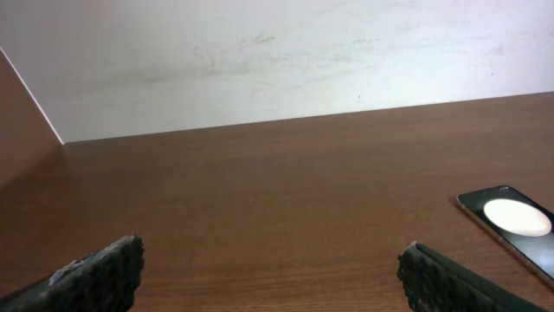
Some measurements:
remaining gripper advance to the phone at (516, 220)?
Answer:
about 161 mm
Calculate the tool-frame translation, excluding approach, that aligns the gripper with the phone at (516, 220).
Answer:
right by 249 mm, down by 115 mm
